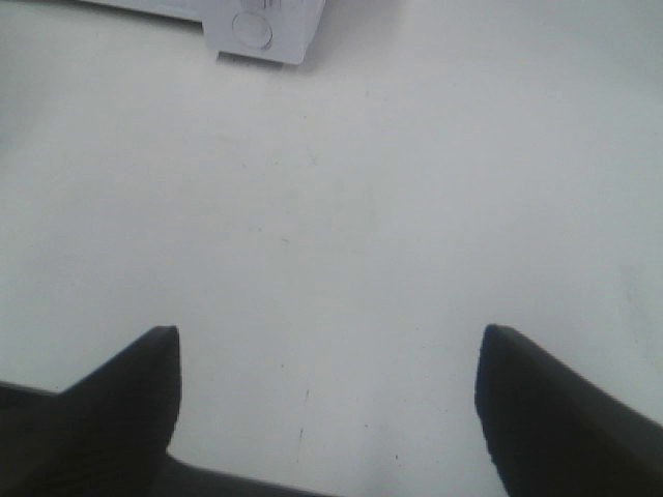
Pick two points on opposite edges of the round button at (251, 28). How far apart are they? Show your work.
Actual span ~ 3.5 cm
Edge pixels: (233, 20), (270, 38)
Span in pixels = sqrt((270 - 233)**2 + (38 - 20)**2) = 41 px
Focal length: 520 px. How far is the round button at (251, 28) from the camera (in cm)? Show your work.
Distance from the camera = focal length * actual span / span in pixels = 520 * 3.5 / 41 = 44.4 cm
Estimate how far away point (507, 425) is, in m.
0.11
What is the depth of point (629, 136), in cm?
48.3
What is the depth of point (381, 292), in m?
0.38
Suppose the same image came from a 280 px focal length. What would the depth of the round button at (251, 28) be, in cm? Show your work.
Distance from the camera = focal length * actual span / span in pixels = 280 * 3.5 / 41 = 23.9 cm
